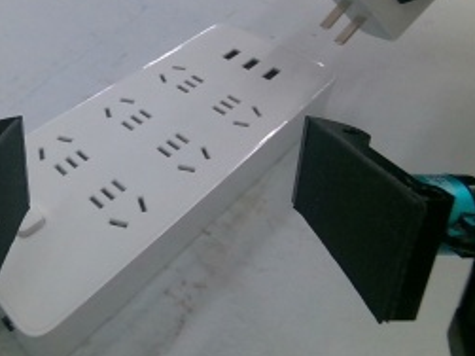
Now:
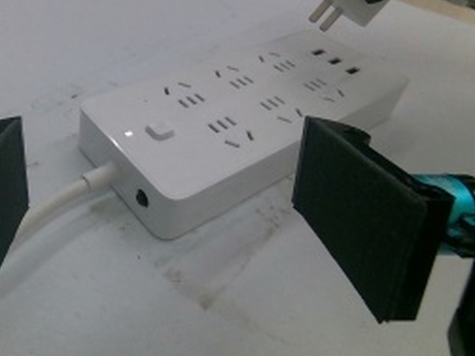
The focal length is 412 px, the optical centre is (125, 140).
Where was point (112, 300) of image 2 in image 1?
out of view
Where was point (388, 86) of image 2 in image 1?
[313, 89]
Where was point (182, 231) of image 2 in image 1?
[69, 351]
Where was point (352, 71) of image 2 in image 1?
[271, 74]
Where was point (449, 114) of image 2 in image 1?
[389, 98]
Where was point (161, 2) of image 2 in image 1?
[62, 6]
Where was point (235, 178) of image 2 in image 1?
[123, 275]
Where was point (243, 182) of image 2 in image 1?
[138, 271]
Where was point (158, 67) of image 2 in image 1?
[52, 99]
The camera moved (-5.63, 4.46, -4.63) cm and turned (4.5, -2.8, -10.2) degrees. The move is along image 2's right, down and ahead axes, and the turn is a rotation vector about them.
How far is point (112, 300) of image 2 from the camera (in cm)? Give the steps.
Same point in image 1: out of view, so can't triangulate
Estimated depth ≈ 17.3 cm
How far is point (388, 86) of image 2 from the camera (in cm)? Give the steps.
Same point in image 1: (313, 89)
Lens distortion: small
Corrected for the turn = (313, 89) rotated by (-4.5, 2.8, 10.2) degrees = (340, 157)
Shift in y = 157 - 86 = 71 px
Pixels from centre = 157 - 140 = 17 px
Depth = (focal length · move down - pixels from centre · move ahead) / shift = (412 · 4.46 - 17 · (-4.63)) / 71 = (1837.52 - (-78.71)) / 71 = 1916.23 / 71 = 27.0 cm
